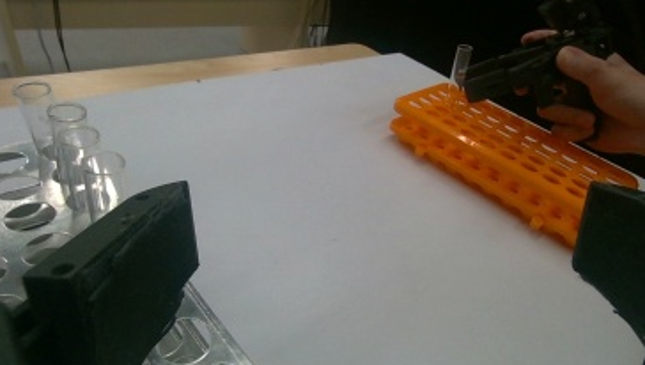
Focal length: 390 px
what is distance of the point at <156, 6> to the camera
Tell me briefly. Approximately 1.482 metres.
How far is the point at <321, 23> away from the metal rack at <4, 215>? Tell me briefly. They're about 1.865 metres apart.
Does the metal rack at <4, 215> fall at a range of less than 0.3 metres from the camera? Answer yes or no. yes
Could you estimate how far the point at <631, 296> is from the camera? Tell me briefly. Roughly 0.073 metres from the viewpoint.
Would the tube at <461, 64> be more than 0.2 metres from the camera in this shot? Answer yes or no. yes
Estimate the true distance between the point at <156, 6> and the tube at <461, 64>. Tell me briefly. 1.429 metres or so.
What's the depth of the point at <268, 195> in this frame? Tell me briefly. Around 0.333 metres.
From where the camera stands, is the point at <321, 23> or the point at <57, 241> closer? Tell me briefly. Looks like the point at <57, 241>.
